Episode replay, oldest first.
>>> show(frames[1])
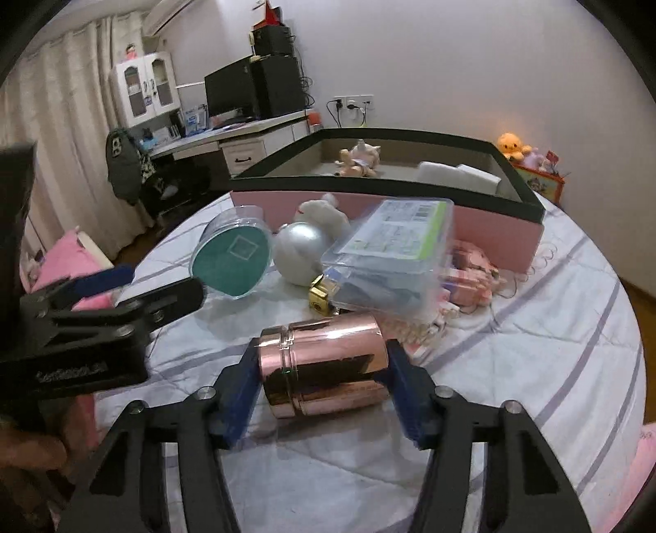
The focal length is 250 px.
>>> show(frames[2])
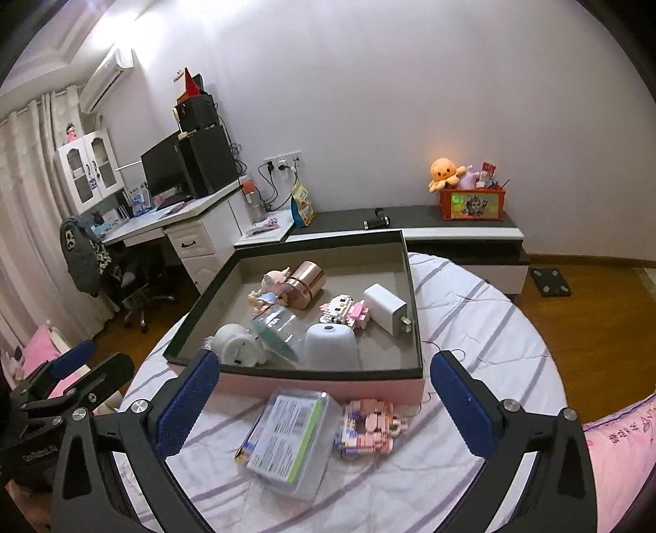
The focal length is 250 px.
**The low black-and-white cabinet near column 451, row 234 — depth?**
Roughly 100 cm from the viewpoint.

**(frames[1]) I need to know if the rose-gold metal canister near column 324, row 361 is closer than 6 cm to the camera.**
no

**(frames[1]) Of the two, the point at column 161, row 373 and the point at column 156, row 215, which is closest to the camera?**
I'd say the point at column 161, row 373.

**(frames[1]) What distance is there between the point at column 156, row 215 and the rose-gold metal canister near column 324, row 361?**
My estimate is 210 cm.

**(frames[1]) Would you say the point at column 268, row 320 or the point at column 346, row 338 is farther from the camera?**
I think the point at column 268, row 320.

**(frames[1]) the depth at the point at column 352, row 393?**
I'd say 10 cm.

